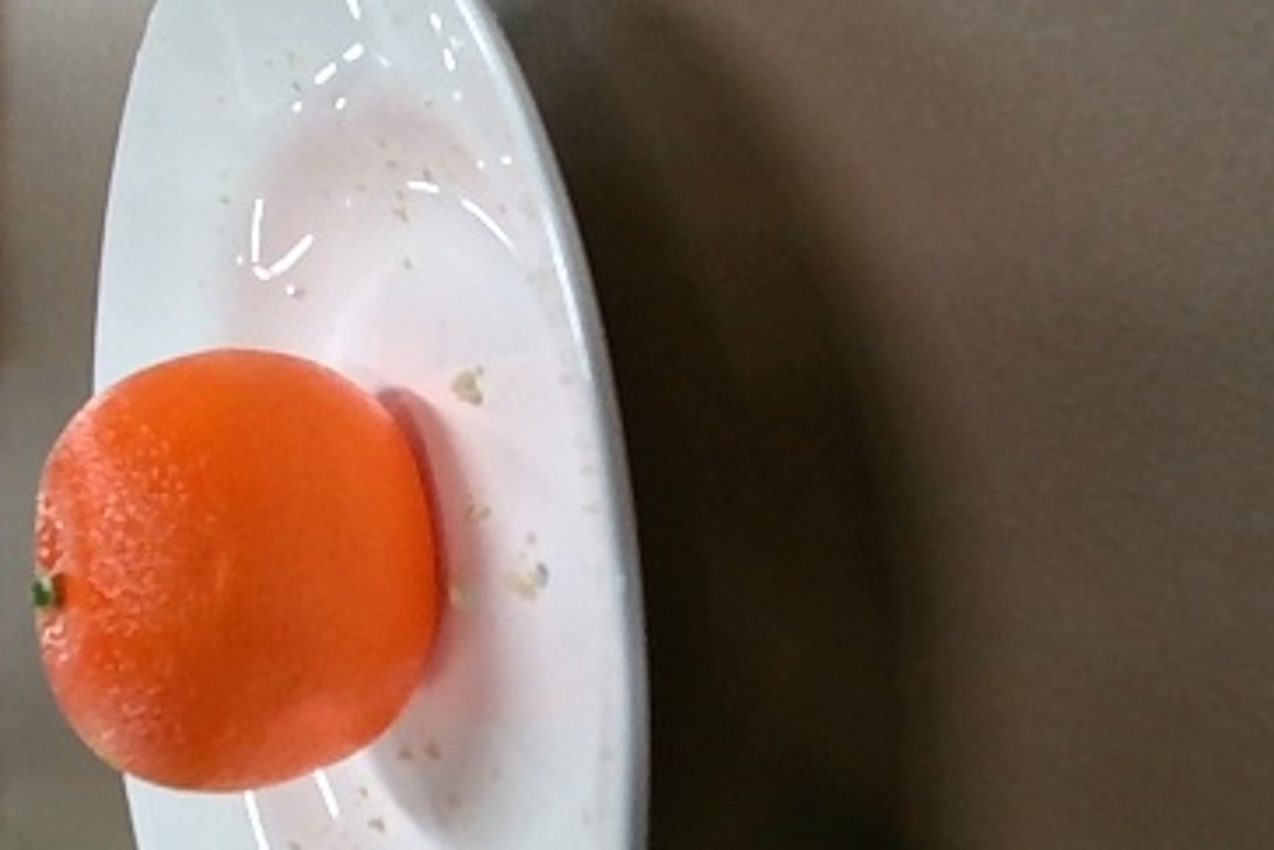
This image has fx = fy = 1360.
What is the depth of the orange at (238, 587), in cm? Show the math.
Physical size ≈ 7.1 cm
Opposite edges: (238, 351), (238, 788)
Apparent size = 788 − 351 = 437 px
Distance from the camera = focal length × physical size / apparent size = 1360 × 7.1 / 437 = 22.1 cm
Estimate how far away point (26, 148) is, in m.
0.538
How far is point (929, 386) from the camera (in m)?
0.149
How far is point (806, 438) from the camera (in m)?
0.165
